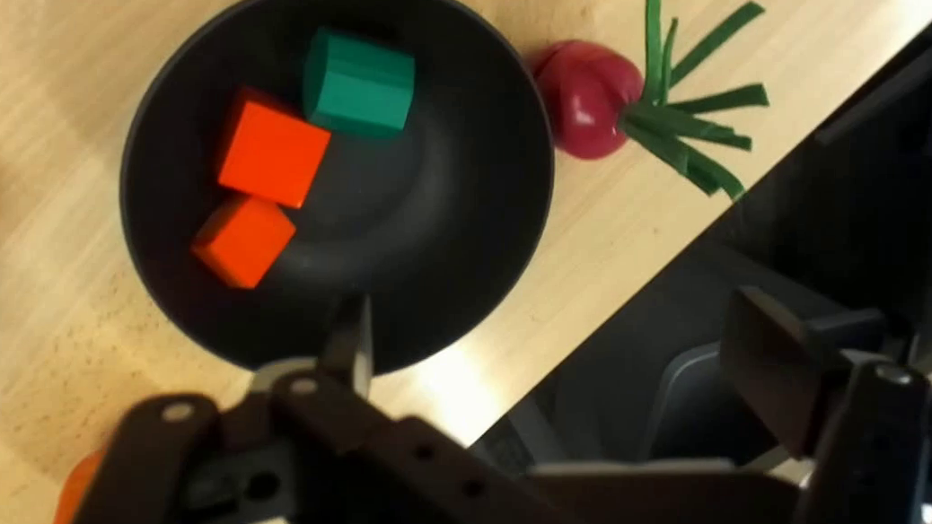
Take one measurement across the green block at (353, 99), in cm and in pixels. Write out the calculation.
Real size ≈ 3.7 cm
Edge pixels: (343, 132), (371, 42)
Size in the image = √((371 − 343)² + (132 − 42)²) = 94 px
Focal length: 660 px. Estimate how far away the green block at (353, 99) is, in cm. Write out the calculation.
Distance = focal length × real size / size in the image = 660 × 3.7 / 94 = 26.0 cm
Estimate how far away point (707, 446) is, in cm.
138.8
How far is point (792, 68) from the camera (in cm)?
38.0
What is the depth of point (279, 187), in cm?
27.4
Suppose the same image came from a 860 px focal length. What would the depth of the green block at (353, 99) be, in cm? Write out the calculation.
Distance = focal length × real size / size in the image = 860 × 3.7 / 94 = 33.9 cm
